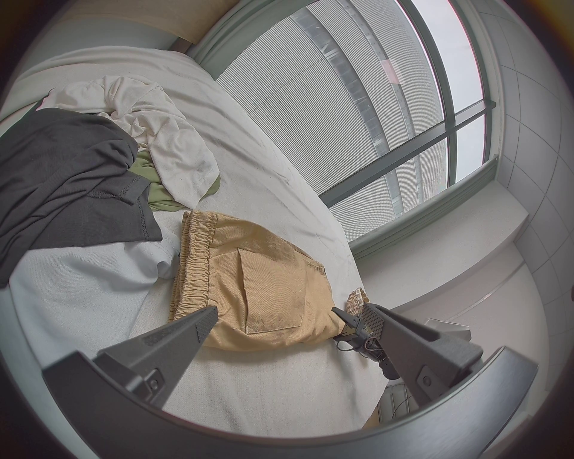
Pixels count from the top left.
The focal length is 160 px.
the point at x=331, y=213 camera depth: 56.7 inches
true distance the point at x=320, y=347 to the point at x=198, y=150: 19.7 inches
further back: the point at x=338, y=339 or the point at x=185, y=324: the point at x=338, y=339
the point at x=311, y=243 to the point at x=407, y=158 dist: 52.3 inches
